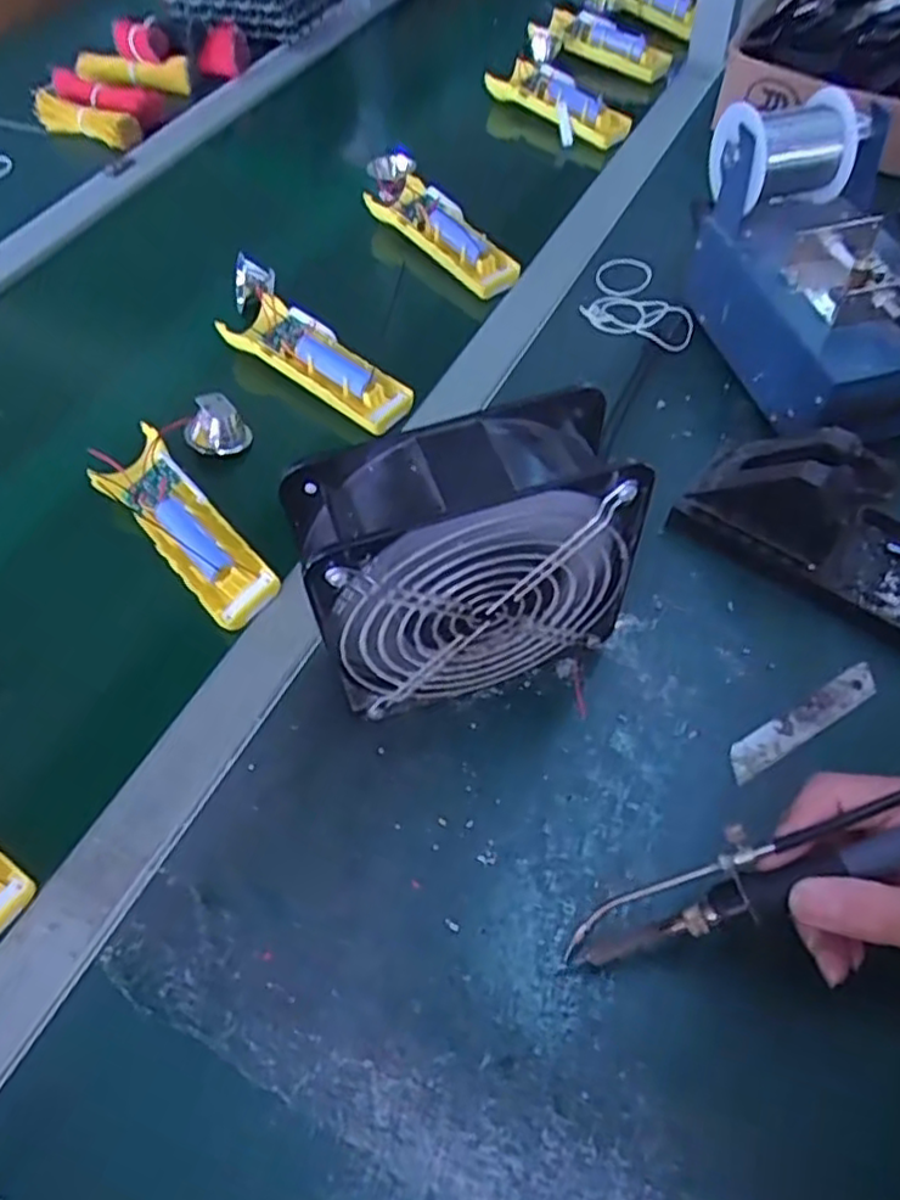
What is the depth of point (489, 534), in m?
0.336
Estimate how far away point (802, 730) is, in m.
0.398
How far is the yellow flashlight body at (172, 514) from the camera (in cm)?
46.6
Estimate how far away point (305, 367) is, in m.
0.536
